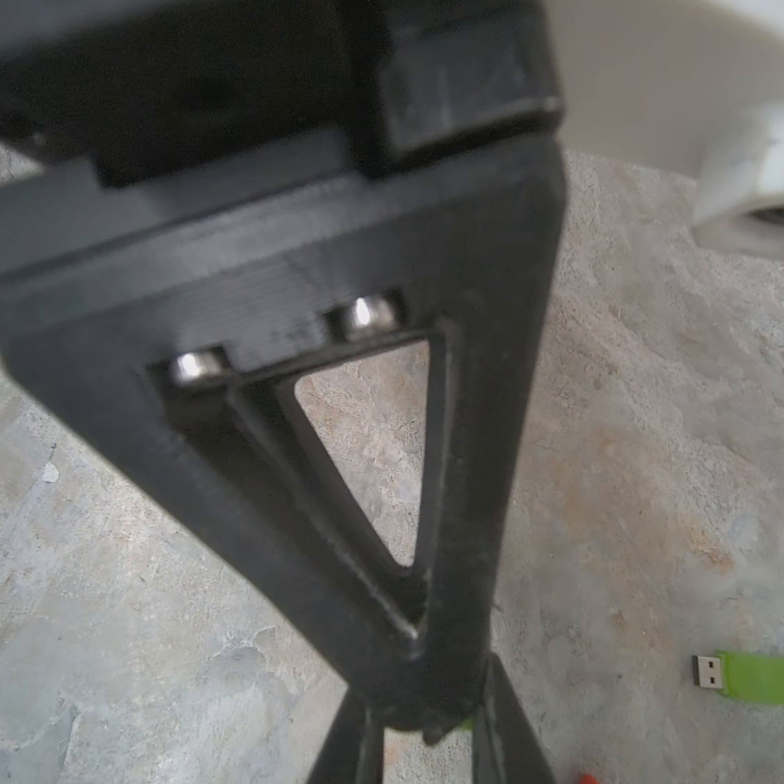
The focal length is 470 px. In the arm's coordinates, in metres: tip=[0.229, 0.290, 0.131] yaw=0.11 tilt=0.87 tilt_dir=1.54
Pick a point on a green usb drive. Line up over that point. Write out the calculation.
Green usb drive: at (763, 680)
Spot straight below the gripper: (429, 675)
Gap right in the image: about 0.172 m
Gap up in the image: about -0.014 m
Image right, in the arm's axes = (cos(yaw), sin(yaw)) = (cos(0.11), sin(0.11)) = (0.994, 0.110)
Image up, in the arm's axes = (-sin(yaw), cos(yaw)) = (-0.110, 0.994)
Move = gap right * image right + gap up * image up = 0.172 * (0.994, 0.110) + (-0.014) * (-0.110, 0.994) = (0.173, 0.005) m
Target = tip + move = (0.229, 0.290) + (0.173, 0.005) = (0.402, 0.295) m
Distance to move = sqrt(0.173^2 + 0.005^2) = 0.173 m
Lined up before the move (within 0.02 m)? 0.173 >= 0.02, so no
